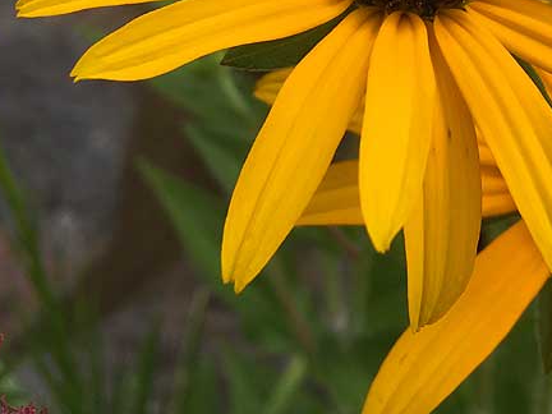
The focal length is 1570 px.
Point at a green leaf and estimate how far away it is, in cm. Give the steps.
Position in the image: (191, 217)
Edges: (146, 161), (221, 284)
Size in the image = √((221 - 146)² + (284 - 161)²) = 144 px
True size ≈ 2.4 cm
Depth = focal length × true size / size in the image = 1570 × 2.4 / 144 = 26.2 cm
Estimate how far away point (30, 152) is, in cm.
35.9
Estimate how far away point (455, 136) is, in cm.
15.9
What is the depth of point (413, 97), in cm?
15.6
